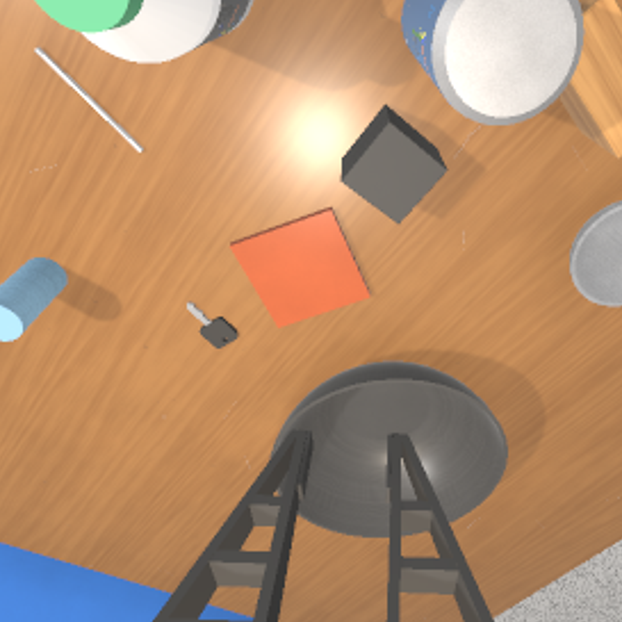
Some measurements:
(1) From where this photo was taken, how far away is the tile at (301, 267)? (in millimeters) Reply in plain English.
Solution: The depth is 359 mm.
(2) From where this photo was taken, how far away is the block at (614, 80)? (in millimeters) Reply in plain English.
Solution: The depth is 223 mm.
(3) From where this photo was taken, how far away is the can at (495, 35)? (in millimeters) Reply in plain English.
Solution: The depth is 153 mm.
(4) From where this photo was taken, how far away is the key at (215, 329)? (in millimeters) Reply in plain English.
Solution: The depth is 399 mm.
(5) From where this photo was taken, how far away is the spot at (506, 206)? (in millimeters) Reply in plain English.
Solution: The depth is 324 mm.
